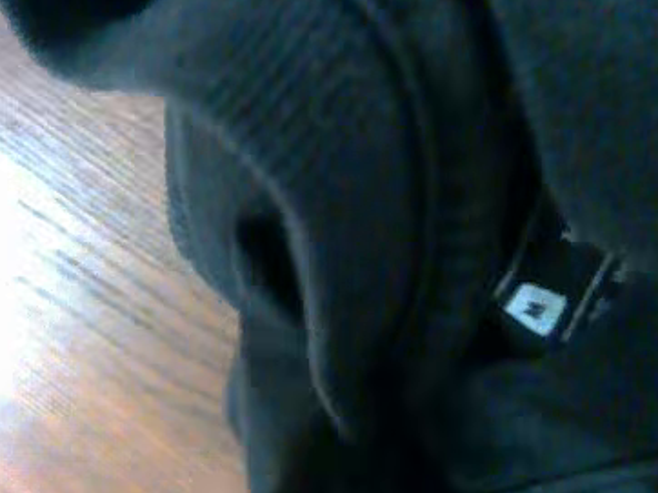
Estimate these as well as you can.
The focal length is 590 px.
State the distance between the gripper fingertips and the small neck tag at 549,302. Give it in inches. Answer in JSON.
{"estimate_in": 2.3}

